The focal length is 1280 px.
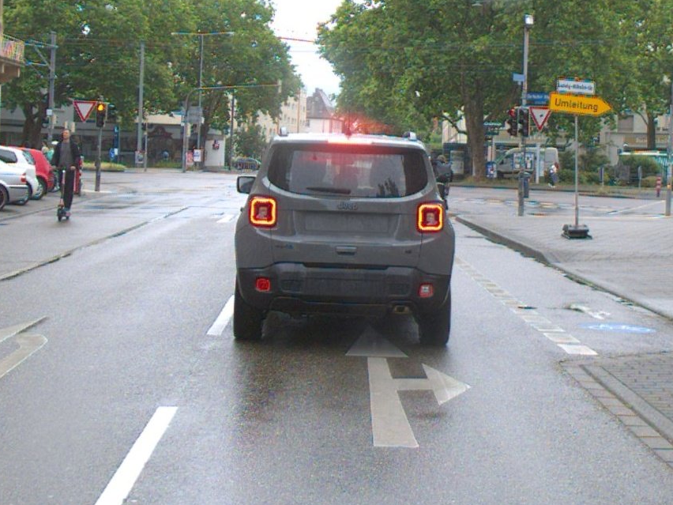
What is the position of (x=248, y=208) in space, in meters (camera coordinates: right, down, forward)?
(-0.69, -0.33, 10.12)

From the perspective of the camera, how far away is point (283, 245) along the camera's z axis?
32.4ft

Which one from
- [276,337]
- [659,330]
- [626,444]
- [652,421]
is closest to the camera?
[626,444]

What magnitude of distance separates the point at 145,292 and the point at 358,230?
5.00 metres

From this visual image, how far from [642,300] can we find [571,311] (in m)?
1.64

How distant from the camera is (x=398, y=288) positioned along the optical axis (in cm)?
990

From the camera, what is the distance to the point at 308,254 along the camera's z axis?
9.93 m

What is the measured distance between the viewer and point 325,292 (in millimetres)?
9828

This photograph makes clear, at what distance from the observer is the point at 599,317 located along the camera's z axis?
13156 millimetres

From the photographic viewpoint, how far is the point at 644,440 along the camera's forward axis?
23.6 ft

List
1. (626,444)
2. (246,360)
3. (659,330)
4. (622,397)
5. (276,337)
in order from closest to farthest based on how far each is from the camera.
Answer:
(626,444) → (622,397) → (246,360) → (276,337) → (659,330)

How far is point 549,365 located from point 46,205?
2756 cm

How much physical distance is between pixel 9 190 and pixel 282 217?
22748 millimetres

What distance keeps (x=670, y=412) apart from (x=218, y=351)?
3.48 metres

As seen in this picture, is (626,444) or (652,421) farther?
(652,421)

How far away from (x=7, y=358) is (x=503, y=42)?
71.3m

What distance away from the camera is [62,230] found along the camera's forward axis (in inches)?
1010

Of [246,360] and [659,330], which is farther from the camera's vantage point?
[659,330]

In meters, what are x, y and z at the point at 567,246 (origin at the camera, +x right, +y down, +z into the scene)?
(4.05, -0.11, 22.33)

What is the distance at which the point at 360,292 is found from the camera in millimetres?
9839

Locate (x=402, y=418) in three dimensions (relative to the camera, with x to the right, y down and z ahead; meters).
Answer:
(0.39, 0.93, 7.58)

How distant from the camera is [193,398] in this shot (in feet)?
26.6

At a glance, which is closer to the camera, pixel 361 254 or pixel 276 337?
pixel 361 254
